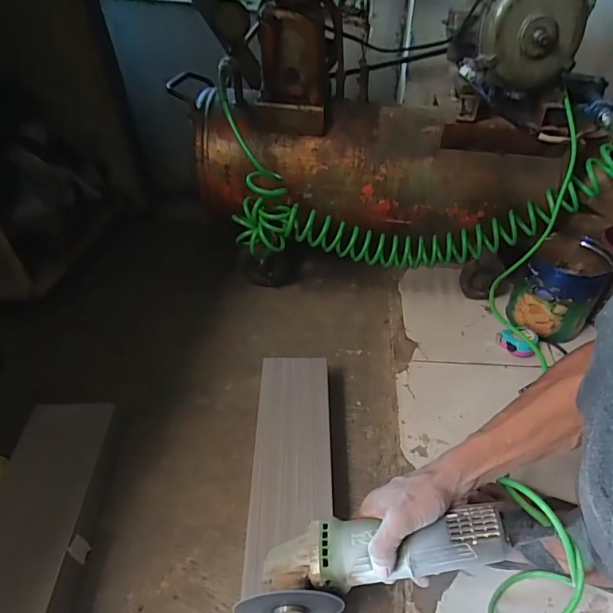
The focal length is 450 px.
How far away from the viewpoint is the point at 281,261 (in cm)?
94.9

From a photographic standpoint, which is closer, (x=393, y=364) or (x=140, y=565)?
(x=140, y=565)

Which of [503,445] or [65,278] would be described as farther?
[65,278]

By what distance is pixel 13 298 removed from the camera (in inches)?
31.58

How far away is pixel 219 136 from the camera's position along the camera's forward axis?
0.796 m

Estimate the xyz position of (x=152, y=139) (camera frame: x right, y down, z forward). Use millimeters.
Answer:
(-303, -335, 1037)

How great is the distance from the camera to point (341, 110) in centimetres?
79.2

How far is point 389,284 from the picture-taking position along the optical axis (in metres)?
0.935

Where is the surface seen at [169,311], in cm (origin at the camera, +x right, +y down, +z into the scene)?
(-24.0, 1.6, 87.4)

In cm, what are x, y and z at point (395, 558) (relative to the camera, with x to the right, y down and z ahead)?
(8.2, 23.1, 38.2)

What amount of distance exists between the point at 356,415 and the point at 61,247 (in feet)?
1.814

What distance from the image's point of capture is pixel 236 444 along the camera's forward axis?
2.154 feet

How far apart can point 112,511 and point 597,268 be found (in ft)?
3.034

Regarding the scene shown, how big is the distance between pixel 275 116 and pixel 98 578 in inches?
26.98

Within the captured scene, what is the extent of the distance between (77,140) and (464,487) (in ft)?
2.967

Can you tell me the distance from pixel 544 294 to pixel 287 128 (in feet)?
1.688

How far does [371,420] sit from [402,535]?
0.300 metres

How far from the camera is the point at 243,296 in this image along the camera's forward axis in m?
0.903

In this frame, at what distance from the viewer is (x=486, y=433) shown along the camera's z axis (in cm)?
41.6

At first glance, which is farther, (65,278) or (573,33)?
(65,278)

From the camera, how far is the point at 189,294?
35.60 inches

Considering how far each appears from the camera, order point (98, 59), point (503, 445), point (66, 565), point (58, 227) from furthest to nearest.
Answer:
point (98, 59), point (58, 227), point (66, 565), point (503, 445)

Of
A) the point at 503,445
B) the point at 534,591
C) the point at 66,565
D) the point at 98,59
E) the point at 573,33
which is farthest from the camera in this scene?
the point at 98,59
